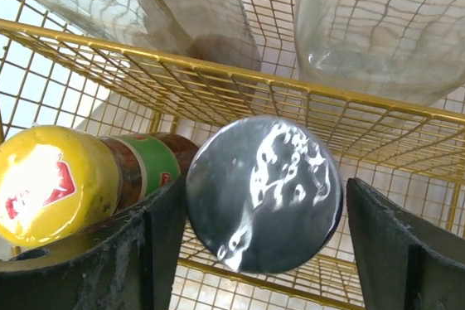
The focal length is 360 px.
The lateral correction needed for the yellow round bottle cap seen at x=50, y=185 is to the left.
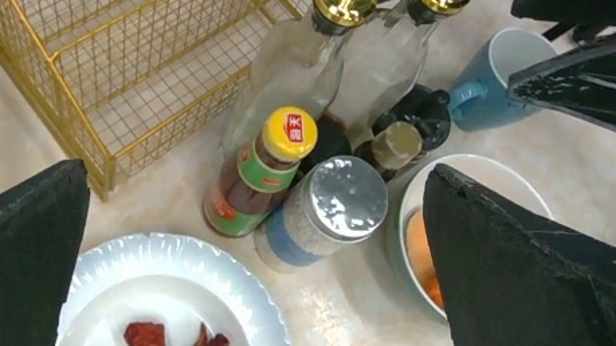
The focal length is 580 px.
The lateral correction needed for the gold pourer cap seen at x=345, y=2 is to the right.
